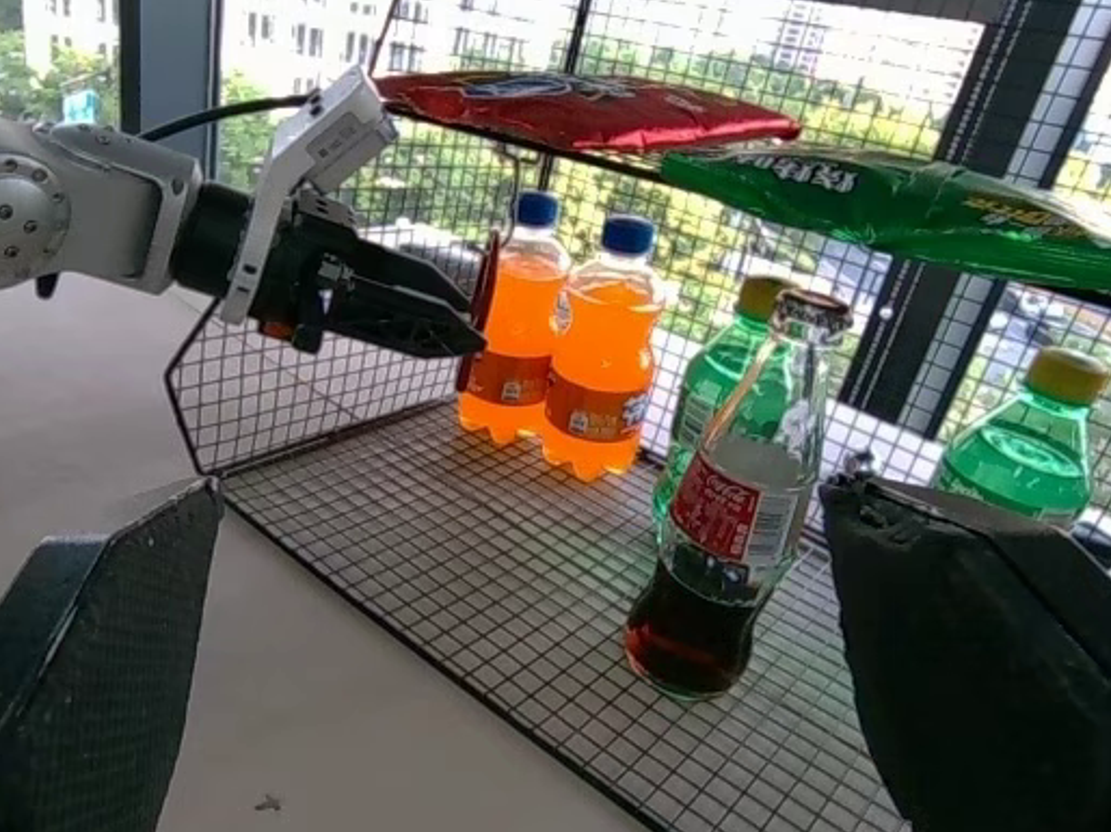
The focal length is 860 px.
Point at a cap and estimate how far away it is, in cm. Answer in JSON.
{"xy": [1073, 377], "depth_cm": 35.5}
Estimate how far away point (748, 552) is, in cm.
33.4
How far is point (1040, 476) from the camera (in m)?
0.362
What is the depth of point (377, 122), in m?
0.345
